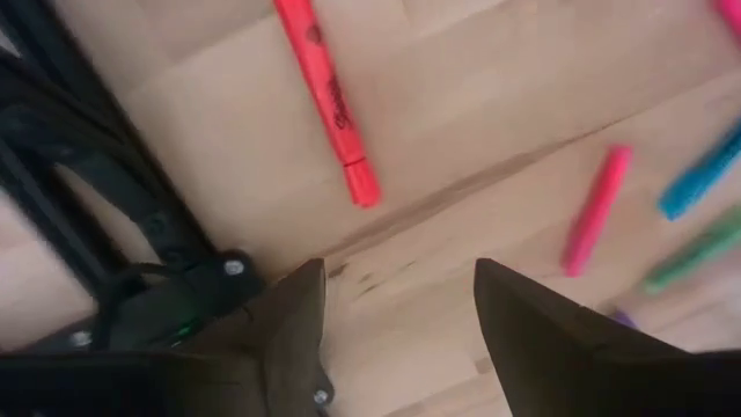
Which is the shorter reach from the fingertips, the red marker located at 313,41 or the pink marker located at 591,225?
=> the red marker
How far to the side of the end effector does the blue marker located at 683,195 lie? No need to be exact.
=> right by 8 inches
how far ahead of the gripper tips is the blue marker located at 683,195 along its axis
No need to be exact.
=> roughly 5 inches
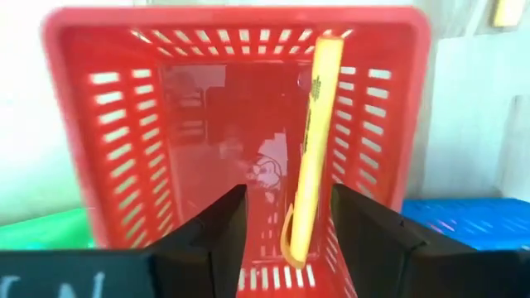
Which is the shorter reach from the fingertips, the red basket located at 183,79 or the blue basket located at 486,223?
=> the red basket
